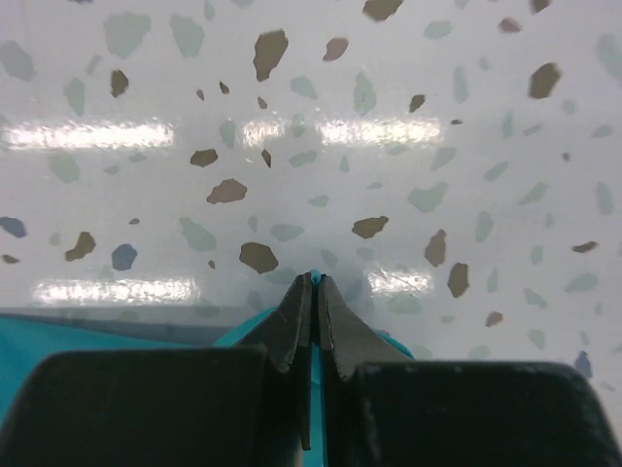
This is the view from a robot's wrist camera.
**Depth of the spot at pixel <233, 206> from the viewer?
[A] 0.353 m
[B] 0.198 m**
[B] 0.198 m

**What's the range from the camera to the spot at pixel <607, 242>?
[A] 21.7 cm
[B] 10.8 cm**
[A] 21.7 cm

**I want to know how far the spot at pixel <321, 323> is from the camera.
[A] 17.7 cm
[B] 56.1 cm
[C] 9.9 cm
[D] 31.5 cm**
[C] 9.9 cm

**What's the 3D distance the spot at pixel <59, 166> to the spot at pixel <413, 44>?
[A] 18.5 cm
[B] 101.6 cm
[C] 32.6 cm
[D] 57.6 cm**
[A] 18.5 cm

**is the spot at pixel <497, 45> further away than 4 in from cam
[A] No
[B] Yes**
[B] Yes

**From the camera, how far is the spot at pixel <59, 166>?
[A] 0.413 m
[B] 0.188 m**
[B] 0.188 m

